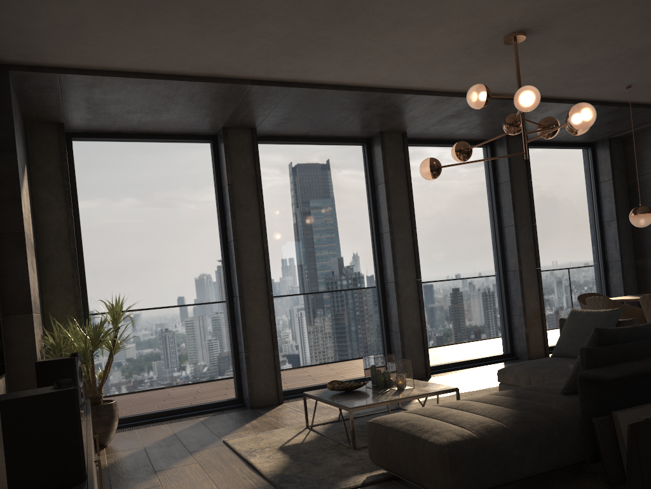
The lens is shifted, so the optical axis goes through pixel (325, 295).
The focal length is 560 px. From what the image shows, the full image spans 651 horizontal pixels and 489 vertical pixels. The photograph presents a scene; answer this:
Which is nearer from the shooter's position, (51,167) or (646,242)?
(51,167)

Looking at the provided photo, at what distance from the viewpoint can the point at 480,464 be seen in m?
2.74

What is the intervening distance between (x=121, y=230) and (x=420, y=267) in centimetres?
363

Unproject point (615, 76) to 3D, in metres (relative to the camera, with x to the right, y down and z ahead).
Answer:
(2.97, -2.25, 5.76)

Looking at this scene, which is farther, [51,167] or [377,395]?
[51,167]

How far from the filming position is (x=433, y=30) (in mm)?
4307

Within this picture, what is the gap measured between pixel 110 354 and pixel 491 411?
3.33m

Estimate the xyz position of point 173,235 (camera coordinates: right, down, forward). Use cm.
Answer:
(-163, -64, 602)

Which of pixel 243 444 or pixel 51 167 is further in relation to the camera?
pixel 51 167

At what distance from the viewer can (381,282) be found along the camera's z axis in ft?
22.8

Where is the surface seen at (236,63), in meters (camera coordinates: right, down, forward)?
(-0.72, -1.88, 4.56)

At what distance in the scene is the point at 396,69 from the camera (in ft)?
16.4

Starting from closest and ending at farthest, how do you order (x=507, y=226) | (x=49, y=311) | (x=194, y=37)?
1. (x=194, y=37)
2. (x=49, y=311)
3. (x=507, y=226)

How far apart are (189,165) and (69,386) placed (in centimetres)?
449

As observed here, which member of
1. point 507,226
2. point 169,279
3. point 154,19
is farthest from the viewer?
point 507,226

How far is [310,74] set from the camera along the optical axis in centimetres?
493

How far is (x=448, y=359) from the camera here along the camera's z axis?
733 cm

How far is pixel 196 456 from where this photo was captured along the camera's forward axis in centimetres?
427

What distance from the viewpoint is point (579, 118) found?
3871 mm

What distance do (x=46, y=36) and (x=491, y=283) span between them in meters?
5.88

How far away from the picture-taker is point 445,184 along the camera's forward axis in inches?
292

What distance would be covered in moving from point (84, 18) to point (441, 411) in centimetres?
335

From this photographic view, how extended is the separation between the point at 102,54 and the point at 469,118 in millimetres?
4118
